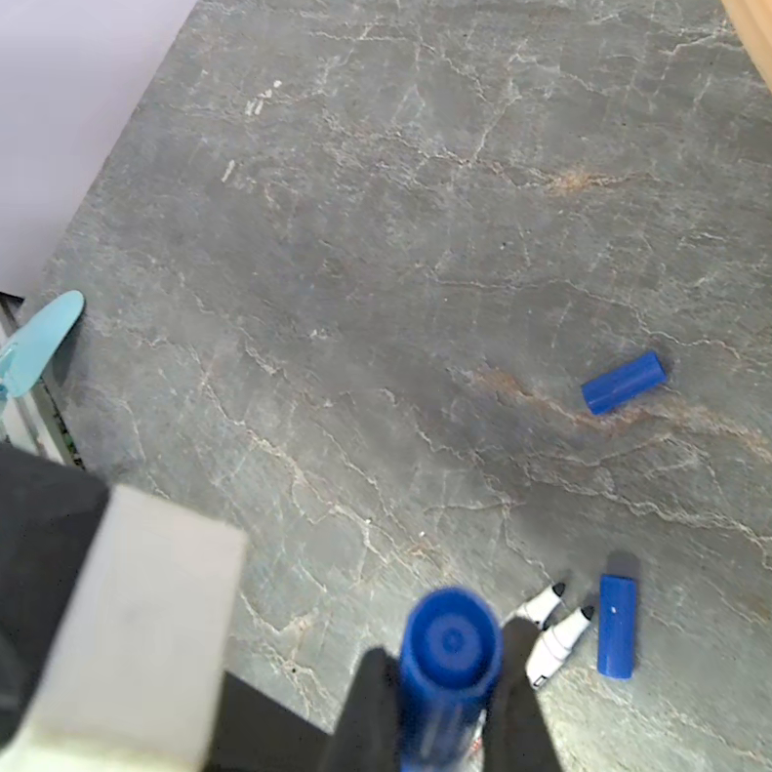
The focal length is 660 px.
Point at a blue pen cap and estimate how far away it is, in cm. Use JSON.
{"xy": [453, 637], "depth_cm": 8.4}
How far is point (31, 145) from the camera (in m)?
0.576
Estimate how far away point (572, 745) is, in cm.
26.1
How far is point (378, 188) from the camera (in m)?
0.395
